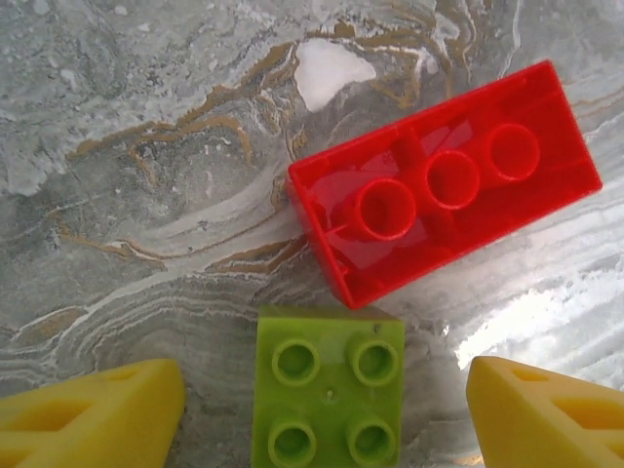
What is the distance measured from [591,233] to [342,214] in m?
0.08

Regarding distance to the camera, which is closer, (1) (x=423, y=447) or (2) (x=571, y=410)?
(2) (x=571, y=410)

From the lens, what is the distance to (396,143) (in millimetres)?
88

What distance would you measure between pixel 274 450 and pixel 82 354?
0.174ft

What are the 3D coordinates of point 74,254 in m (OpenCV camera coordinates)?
(-0.059, 0.005, 0.092)

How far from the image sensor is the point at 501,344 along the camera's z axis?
4.16 inches

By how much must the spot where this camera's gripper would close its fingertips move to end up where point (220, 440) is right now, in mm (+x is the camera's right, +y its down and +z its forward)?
(-25, 16, 2)

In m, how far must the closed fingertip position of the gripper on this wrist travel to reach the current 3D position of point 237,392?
0.02

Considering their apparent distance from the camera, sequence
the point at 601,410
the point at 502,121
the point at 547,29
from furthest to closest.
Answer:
1. the point at 547,29
2. the point at 502,121
3. the point at 601,410

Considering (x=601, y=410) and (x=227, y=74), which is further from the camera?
(x=227, y=74)

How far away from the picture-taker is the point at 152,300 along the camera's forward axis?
9.4 cm

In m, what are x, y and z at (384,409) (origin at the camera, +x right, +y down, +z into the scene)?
(0.014, 0.037, 0.081)

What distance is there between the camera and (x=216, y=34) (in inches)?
3.86

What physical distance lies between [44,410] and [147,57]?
0.08 meters

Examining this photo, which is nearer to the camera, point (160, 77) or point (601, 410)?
point (601, 410)

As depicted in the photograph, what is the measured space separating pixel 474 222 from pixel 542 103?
1.20 inches

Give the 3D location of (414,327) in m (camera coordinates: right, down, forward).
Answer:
(0.026, 0.025, 0.102)

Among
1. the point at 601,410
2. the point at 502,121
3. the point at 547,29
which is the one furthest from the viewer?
the point at 547,29

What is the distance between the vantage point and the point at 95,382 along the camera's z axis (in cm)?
7.5

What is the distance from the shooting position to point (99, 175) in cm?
9.3

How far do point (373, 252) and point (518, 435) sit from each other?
5.0cm

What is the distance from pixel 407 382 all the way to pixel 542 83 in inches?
3.14

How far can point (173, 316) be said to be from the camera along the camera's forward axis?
94mm

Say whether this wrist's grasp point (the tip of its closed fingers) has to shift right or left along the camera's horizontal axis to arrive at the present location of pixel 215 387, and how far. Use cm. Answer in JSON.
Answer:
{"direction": "left", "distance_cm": 2.6}

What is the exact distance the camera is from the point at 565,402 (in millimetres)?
69

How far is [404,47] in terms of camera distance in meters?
0.10

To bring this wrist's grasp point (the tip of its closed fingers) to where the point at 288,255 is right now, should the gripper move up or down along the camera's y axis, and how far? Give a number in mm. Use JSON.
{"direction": "up", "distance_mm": 30}
